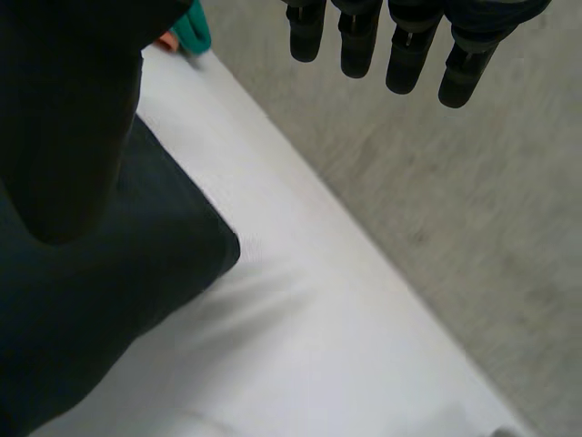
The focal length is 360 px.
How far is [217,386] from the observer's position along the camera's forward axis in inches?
9.36

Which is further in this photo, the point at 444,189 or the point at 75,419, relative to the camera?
the point at 444,189

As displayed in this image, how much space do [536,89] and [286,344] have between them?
53.9 cm

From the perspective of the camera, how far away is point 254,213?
1.413ft

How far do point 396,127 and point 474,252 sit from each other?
10.05 inches

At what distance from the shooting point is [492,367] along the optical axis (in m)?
0.594

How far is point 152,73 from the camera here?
0.511 m

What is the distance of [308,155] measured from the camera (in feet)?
2.430

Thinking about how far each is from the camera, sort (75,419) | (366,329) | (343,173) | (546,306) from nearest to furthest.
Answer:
(75,419) → (366,329) → (546,306) → (343,173)

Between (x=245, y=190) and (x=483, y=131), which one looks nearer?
(x=245, y=190)

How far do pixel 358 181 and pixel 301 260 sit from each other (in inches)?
12.28

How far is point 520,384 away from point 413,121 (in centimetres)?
47.1

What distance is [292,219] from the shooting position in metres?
0.492

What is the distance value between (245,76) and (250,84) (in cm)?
2.4

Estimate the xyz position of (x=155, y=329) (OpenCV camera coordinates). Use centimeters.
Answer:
(-8.8, 7.5, 23.7)

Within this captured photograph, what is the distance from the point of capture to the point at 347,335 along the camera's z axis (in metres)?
0.386

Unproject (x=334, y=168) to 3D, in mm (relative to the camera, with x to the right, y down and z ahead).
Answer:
(92, -93, 715)

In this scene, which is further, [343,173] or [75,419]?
[343,173]

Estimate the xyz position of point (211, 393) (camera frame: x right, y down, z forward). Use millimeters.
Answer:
(-50, 116, 231)

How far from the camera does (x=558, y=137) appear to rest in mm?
532

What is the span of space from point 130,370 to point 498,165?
0.591 metres

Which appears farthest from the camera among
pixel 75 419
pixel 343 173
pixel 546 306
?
pixel 343 173

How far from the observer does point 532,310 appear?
561mm
